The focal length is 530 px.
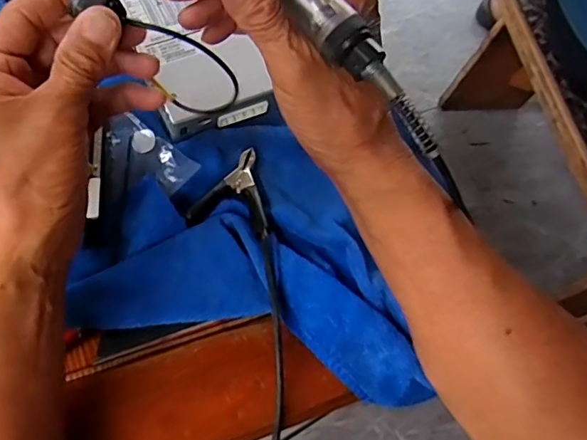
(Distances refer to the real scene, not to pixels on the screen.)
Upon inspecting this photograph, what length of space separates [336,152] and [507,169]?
76.7 centimetres

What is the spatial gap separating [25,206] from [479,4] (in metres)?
1.07

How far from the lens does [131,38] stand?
276 millimetres

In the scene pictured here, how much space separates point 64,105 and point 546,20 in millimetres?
688

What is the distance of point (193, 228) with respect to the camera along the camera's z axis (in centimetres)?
35.2

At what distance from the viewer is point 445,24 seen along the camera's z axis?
41.46 inches

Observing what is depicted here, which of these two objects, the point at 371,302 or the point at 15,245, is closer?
the point at 15,245

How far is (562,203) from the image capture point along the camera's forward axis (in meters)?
0.96

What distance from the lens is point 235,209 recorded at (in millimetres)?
366

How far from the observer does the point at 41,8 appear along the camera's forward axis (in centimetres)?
25.3

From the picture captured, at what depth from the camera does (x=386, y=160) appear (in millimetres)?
283

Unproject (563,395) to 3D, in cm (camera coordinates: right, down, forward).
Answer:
(13.6, 8.8, 29.9)

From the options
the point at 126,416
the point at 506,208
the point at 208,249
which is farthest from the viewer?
the point at 506,208

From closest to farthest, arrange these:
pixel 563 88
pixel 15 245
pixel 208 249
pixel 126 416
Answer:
pixel 15 245
pixel 126 416
pixel 208 249
pixel 563 88

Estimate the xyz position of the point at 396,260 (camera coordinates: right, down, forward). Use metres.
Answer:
(0.057, 0.022, 0.313)

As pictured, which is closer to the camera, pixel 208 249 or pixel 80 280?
pixel 80 280

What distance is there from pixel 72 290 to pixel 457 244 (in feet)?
0.72

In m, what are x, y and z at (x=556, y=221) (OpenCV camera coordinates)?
(0.437, -0.002, 0.958)

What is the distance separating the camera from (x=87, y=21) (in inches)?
9.53

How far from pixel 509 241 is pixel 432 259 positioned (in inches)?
25.94

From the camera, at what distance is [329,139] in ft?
0.91

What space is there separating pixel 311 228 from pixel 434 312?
9.8cm

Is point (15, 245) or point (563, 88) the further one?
point (563, 88)
